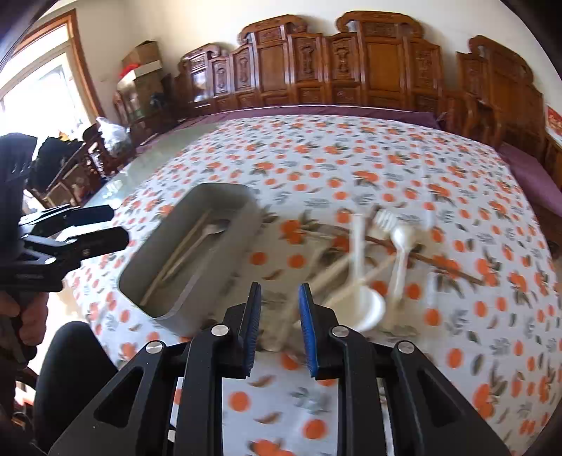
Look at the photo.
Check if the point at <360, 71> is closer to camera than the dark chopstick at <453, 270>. no
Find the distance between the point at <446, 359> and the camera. 13.7 centimetres
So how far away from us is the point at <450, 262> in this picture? 20.5 centimetres
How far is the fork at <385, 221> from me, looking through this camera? 26.5 centimetres
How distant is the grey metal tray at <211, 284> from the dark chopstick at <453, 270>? 28.3 centimetres
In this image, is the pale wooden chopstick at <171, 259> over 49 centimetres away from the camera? no
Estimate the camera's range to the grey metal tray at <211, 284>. 21.8 centimetres
